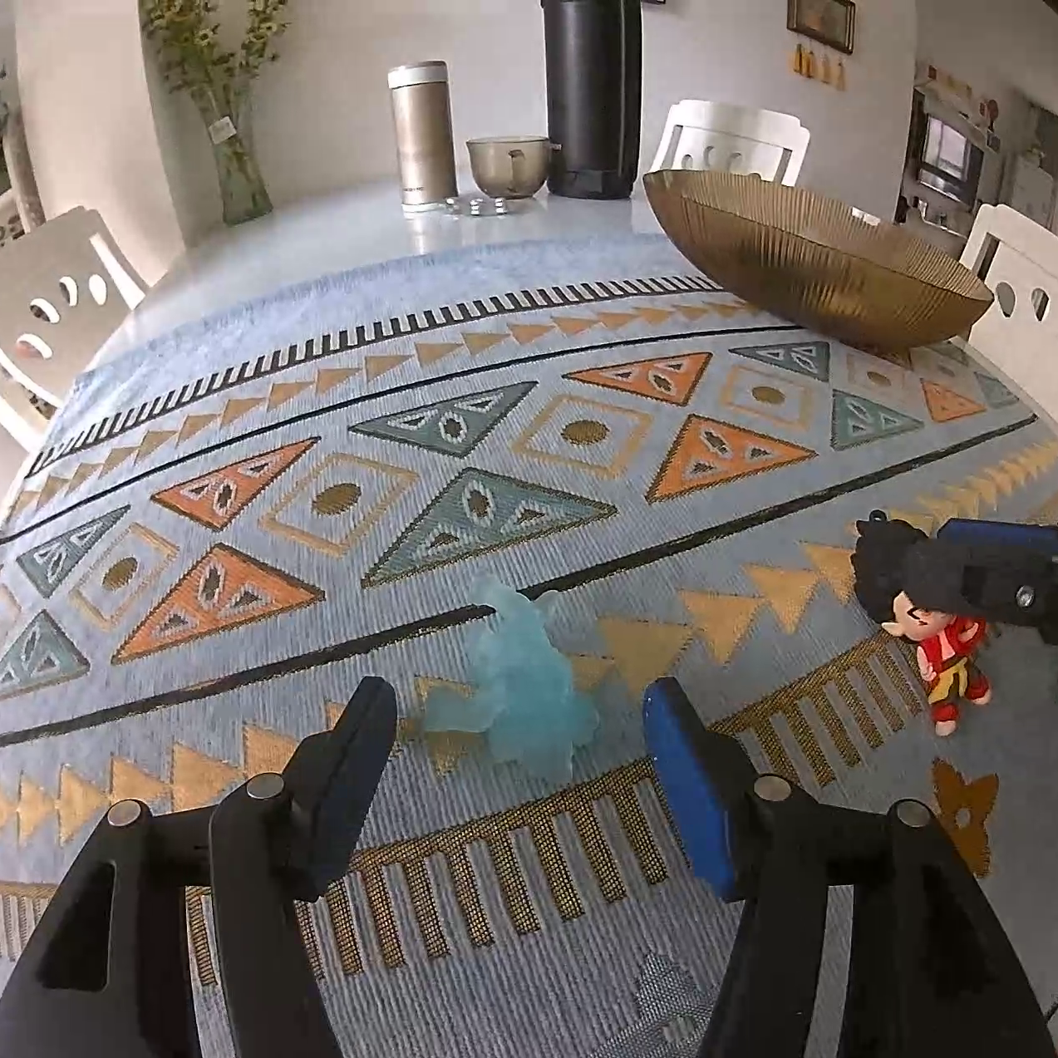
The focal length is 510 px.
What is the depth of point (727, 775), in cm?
7.8
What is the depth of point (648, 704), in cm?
11.2
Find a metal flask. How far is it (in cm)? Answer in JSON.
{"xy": [424, 133], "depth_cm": 42.7}
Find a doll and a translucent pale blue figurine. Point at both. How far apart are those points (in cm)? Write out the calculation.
Doll: at (927, 619), depth ≈ 11.0 cm
Translucent pale blue figurine: at (520, 690), depth ≈ 13.0 cm
Difference in the image plane ≈ 11.8 cm
Depth difference = 13.0 − 11.0 = 2.0 cm
Distance = √(difference in the image plane² + depth difference²) = √(11.8² + 2.0²) = 12.0 cm
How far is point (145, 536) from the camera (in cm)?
17.3
